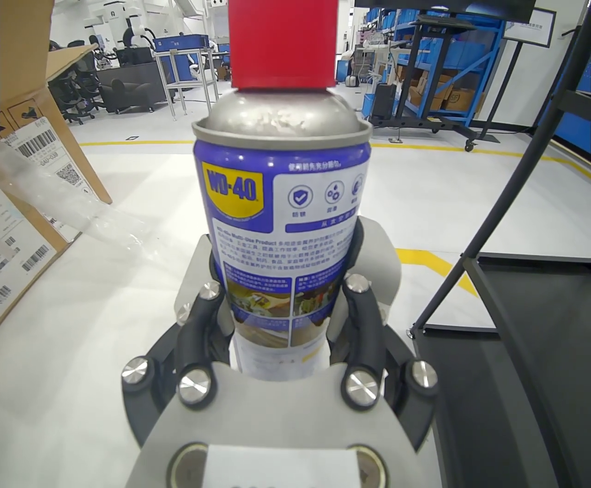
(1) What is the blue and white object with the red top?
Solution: It is a can of WD-40 spray.
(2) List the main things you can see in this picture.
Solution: Spray can, gripper, cardboard boxes, black cart, blue shelving, armchair
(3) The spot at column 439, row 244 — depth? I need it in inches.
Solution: approximately 46.2 inches
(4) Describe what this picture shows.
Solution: A robot gripper holds a can upright in a bright workshop with a white floor, with cardboard boxes to the left and a black cart to the right.
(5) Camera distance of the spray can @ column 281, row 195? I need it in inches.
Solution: approximately 2.6 inches
